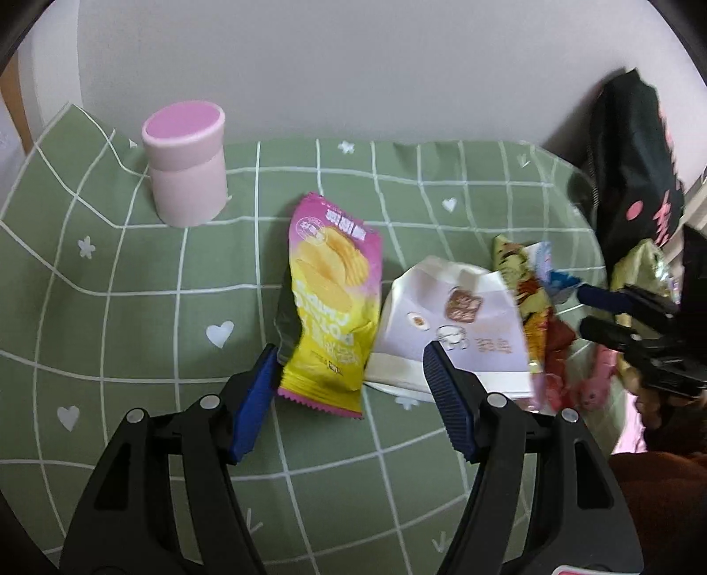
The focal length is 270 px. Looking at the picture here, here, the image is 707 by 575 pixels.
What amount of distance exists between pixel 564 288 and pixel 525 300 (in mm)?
58

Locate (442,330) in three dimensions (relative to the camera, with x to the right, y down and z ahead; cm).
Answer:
(5.1, 2.6, 14.4)

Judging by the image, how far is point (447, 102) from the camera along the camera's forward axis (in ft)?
0.659

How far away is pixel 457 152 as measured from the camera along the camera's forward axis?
0.233 meters

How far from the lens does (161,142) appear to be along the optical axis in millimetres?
99

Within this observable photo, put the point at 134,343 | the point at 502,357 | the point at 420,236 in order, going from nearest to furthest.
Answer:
the point at 134,343 → the point at 502,357 → the point at 420,236

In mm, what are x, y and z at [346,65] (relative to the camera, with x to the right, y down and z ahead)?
(-4, -166, 158)

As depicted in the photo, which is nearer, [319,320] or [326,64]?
[319,320]

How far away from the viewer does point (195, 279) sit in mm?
136

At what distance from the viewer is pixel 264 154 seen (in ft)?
0.627

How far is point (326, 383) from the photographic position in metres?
0.121

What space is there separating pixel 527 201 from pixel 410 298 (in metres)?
0.196

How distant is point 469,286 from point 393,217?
0.284ft

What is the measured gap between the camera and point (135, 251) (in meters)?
0.130

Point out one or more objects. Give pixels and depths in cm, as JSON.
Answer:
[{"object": "yellow chip bag", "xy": [332, 300], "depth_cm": 14.2}, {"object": "green checked cloth", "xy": [132, 274], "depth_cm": 12.3}]

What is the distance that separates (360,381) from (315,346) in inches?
1.16

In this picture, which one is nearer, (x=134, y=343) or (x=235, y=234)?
(x=134, y=343)

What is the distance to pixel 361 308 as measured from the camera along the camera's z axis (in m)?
0.150
